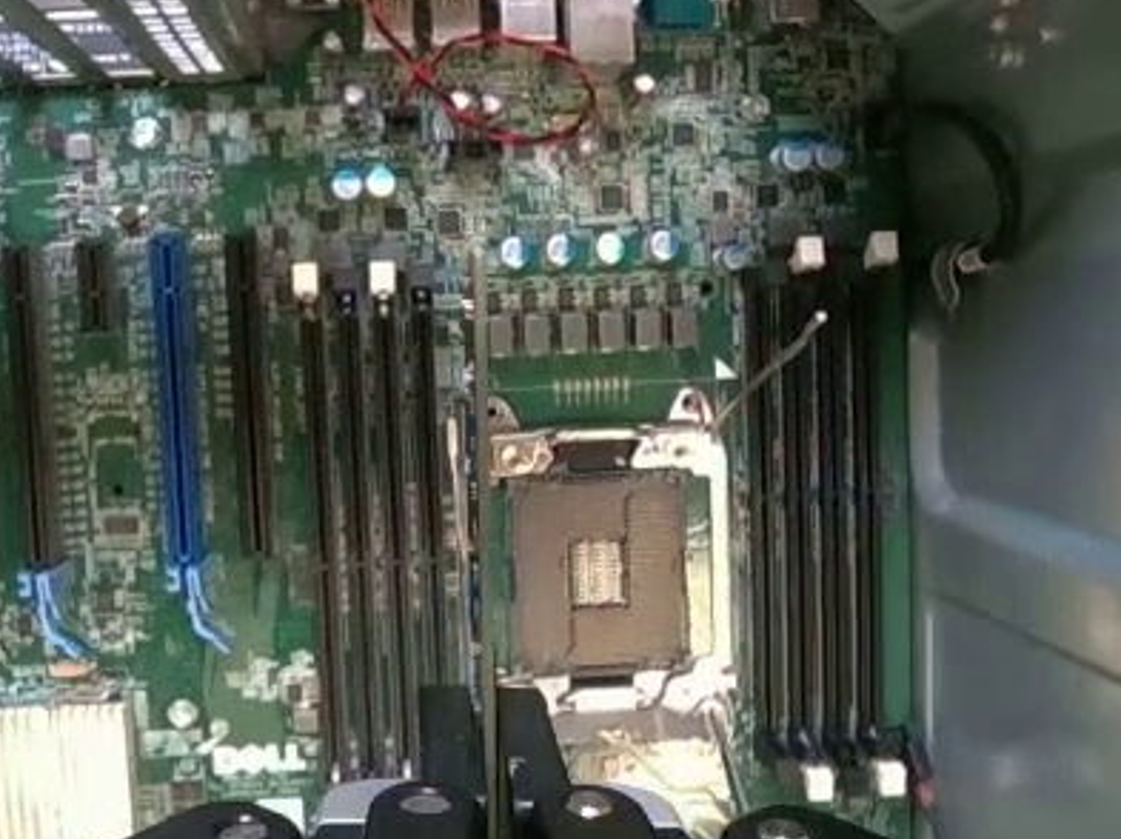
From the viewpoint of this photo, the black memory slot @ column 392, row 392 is 12.3 in away.
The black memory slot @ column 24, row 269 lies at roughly 12.1 in from the camera.
